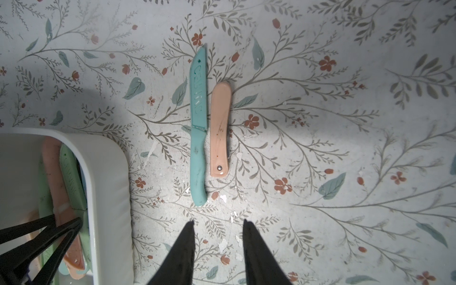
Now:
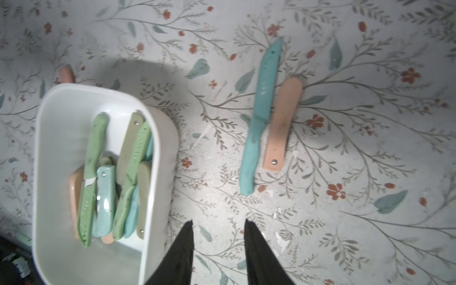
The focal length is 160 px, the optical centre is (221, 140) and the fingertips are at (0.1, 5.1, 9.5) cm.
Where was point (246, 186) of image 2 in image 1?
[197, 196]
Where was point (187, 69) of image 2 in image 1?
[124, 90]
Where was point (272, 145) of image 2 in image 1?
[214, 152]
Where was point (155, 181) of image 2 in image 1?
[94, 209]
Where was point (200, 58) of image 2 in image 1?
[134, 77]
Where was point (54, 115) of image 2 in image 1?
out of view
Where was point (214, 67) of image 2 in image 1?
[149, 84]
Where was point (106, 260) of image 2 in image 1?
out of view
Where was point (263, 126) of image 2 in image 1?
[203, 134]
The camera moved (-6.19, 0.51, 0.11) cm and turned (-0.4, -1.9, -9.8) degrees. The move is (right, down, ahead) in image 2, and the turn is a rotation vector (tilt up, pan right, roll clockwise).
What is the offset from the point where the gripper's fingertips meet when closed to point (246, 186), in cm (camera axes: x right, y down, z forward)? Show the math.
Match in image 1: (197, 196)
Lens distortion: small
With the camera's turn undone = (197, 196) rotated by (0.4, 1.9, 9.8) degrees = (193, 190)
Shift in x = 193 - 246 = -53 px
Pixels from centre = 193 - 221 = -28 px
Depth = (focal length × move right - pixels from centre × move ahead) / shift = (160 × (-6.19) - (-28) × 0.11) / (-53) = (-990.4 - (-3.08)) / (-53) = -987.32 / (-53) = 18.6 cm
Right of the camera ≈ 2.8 cm
Down from the camera ≈ 5.0 cm
Offset = (right, down, depth) - fingertips = (2.8, 5.0, 18.6) - (0.1, 5.1, 9.5) = (2.7, -0.1, 9.1) cm
Between the fingers? no
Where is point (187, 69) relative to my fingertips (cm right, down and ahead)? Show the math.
Match in image 1: (124, 90)
Lens distortion: small
With the camera's turn undone = (124, 90) rotated by (0.4, 1.9, 9.8) degrees = (141, 75)
Shift in x = 141 - 187 = -46 px
Pixels from centre = 141 - 221 = -80 px
Depth = (focal length × move right - pixels from centre × move ahead) / shift = (160 × (-6.19) - (-80) × 0.11) / (-46) = (-990.4 - (-8.8)) / (-46) = -981.6 / (-46) = 21.3 cm
Right of the camera ≈ -4.6 cm
Down from the camera ≈ -8.7 cm
Offset = (right, down, depth) - fingertips = (-4.6, -8.7, 21.3) - (0.1, 5.1, 9.5) = (-4.7, -13.8, 11.8) cm
Between the fingers? no
